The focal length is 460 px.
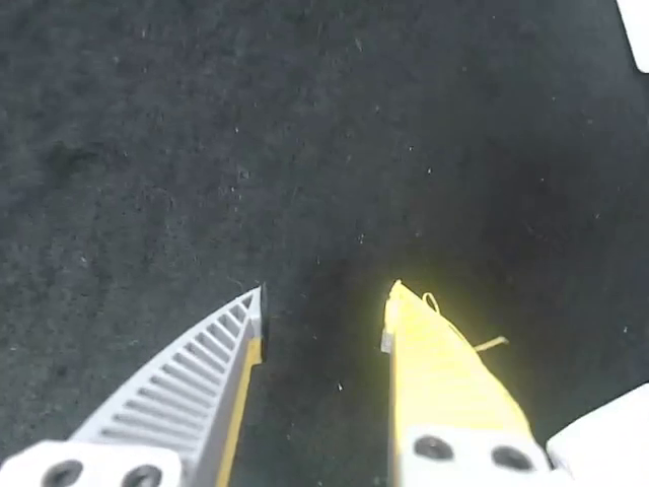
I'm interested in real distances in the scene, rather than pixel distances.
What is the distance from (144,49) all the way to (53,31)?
0.030 meters

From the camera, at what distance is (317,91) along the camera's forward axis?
0.163 m

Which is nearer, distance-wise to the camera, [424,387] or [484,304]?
[424,387]

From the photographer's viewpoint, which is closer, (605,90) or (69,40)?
(69,40)

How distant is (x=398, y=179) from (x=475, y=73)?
0.050 meters

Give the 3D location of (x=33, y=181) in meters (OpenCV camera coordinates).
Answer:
(-0.090, -0.018, 0.149)

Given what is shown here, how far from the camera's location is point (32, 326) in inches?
5.76

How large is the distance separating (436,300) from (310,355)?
4.8cm

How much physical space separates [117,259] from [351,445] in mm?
100

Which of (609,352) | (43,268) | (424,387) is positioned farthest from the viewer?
(609,352)

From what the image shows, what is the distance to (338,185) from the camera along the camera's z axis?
0.161 metres

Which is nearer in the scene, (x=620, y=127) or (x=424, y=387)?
(x=424, y=387)

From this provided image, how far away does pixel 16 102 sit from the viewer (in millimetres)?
150

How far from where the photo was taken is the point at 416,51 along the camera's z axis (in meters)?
0.168

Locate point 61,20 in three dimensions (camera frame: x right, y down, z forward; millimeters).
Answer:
(-84, -72, 154)

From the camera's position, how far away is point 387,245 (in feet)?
0.531

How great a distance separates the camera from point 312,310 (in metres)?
0.157

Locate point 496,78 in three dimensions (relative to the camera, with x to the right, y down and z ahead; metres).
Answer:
(0.068, -0.058, 0.171)

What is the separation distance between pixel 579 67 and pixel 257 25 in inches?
4.79

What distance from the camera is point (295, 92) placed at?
162mm

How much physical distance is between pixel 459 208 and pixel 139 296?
11.4cm

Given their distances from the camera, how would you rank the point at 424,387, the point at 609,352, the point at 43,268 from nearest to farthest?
the point at 424,387 → the point at 43,268 → the point at 609,352

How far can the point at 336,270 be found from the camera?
15.9 centimetres
